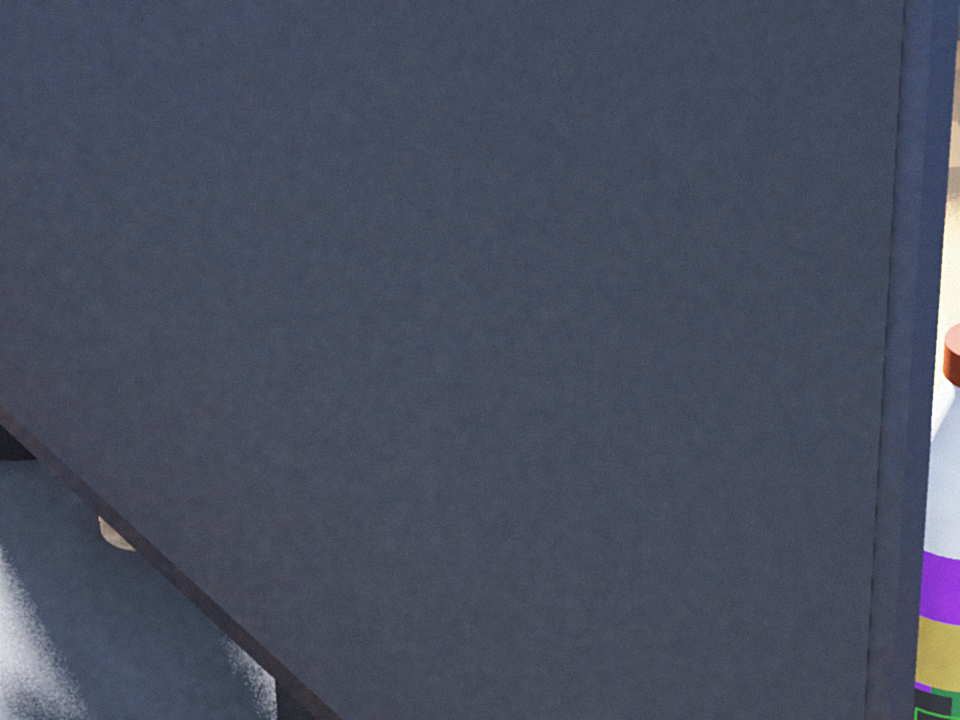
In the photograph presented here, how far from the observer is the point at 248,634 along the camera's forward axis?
1.121 m

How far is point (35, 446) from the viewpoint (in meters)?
1.242

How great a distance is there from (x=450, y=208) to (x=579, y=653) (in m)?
0.135

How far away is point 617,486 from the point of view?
0.876 meters

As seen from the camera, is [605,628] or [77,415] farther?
[77,415]

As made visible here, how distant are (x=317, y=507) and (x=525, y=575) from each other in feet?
0.414

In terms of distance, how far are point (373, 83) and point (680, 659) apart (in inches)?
7.53

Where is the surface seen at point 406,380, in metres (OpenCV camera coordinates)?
(-0.022, 0.006, 0.962)

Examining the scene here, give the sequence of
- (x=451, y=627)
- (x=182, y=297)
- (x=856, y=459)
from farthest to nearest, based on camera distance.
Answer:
(x=182, y=297) → (x=451, y=627) → (x=856, y=459)

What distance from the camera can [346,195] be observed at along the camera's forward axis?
3.146 ft

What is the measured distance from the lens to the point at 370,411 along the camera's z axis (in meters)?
0.988

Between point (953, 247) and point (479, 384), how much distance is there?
0.672 meters

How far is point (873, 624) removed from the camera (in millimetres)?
792

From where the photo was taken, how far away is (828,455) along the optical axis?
2.576ft

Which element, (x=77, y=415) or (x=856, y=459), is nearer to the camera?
(x=856, y=459)

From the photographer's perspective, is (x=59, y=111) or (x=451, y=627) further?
(x=59, y=111)

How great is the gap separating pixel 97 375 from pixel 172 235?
0.362 feet

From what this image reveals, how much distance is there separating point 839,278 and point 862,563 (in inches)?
2.99

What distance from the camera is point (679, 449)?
0.843 meters

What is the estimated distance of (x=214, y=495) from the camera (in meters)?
1.109

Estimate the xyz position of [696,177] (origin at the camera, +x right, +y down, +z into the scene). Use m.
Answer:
(0.055, -0.046, 0.798)

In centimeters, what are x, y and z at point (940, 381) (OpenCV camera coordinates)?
(21.0, 1.0, 144.1)

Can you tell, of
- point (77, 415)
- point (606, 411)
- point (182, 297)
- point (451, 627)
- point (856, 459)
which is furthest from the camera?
point (77, 415)
